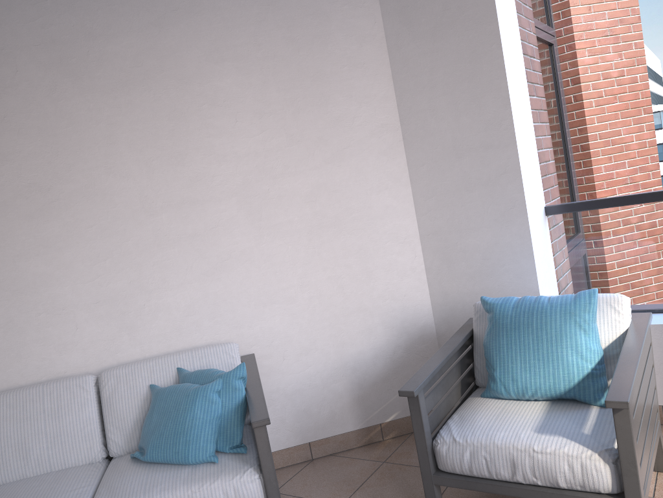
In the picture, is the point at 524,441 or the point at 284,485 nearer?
the point at 524,441

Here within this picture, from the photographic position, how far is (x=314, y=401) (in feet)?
10.0

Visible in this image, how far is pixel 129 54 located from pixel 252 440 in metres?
1.91

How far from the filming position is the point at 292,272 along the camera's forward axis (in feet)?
9.84

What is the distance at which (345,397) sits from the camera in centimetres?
309

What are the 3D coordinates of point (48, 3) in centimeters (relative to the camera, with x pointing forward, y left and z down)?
(270, 133, -115)

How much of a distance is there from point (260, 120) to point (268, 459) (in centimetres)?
163

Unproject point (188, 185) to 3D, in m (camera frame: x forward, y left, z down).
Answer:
(2.87, 0.72, -0.32)

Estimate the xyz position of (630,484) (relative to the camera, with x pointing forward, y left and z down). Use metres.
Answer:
(1.81, -0.95, 0.74)

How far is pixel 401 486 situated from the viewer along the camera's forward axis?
265cm

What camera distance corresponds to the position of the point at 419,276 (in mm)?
3134

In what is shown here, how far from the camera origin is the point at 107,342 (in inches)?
112

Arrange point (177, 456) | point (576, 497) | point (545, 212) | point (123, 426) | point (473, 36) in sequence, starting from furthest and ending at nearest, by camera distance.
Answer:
point (545, 212), point (473, 36), point (123, 426), point (177, 456), point (576, 497)

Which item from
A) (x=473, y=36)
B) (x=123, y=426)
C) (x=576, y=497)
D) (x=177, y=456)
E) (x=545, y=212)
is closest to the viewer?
(x=576, y=497)

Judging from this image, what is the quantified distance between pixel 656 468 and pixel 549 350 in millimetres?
722

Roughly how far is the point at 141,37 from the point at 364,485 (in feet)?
7.88

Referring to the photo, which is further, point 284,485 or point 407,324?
point 407,324

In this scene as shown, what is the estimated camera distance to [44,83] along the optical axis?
2.72m

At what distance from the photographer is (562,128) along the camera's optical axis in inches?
195

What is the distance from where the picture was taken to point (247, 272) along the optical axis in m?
2.95

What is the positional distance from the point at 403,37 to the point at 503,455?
2054mm

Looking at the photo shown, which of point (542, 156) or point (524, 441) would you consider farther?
point (542, 156)

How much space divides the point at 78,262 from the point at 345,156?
1.43 metres
